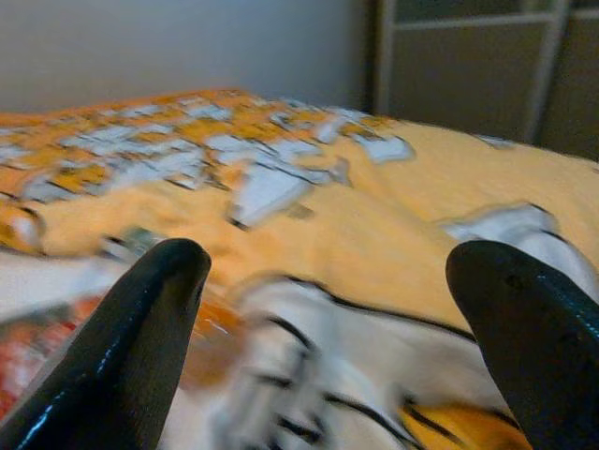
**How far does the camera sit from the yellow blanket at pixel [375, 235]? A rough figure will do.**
313mm

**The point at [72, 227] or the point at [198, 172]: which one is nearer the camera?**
the point at [72, 227]

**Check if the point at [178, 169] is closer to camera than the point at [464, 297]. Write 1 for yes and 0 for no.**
0

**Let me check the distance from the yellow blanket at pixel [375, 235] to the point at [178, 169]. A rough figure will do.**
425mm

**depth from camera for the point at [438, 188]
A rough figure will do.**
496mm

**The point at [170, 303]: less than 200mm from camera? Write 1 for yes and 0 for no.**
1

